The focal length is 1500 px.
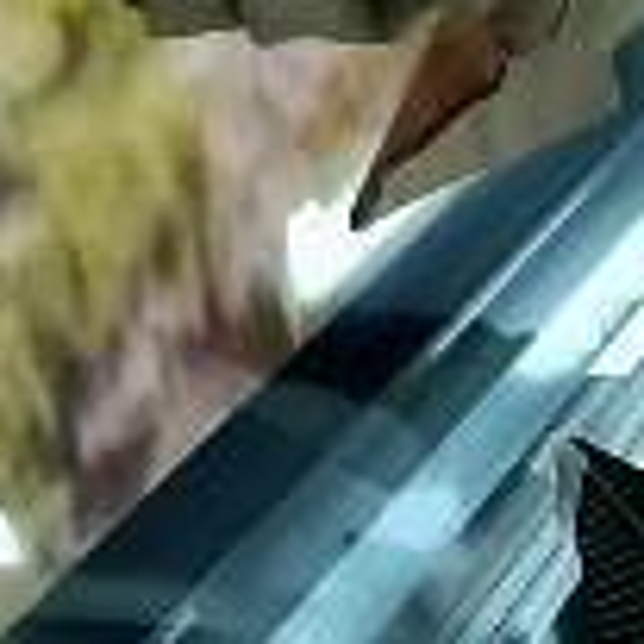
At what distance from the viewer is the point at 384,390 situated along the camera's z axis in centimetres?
55.1

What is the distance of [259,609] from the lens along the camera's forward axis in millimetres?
496

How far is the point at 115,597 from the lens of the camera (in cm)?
44.9

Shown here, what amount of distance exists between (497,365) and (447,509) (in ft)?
0.20

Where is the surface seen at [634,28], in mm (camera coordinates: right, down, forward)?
(137, -129, 662)

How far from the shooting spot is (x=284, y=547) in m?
0.51

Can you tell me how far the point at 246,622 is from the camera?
492 mm

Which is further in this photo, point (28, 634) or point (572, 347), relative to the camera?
point (572, 347)

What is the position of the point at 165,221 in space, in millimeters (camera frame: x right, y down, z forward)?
(-44, -28, 417)

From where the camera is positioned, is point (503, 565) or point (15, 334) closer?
point (15, 334)

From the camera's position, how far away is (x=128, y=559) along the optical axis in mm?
449

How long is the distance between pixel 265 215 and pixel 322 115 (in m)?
0.04

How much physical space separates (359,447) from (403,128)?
115 mm

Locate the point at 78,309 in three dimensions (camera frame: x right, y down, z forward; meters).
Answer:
(-0.065, -0.003, 0.397)

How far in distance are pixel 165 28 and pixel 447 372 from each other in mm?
227

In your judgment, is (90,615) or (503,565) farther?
(503,565)

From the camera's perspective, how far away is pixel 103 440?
1.380ft

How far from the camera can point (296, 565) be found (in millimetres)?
509

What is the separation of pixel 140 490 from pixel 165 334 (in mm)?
48

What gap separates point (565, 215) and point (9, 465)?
32.0 centimetres

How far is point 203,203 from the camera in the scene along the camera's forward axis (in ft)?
1.40
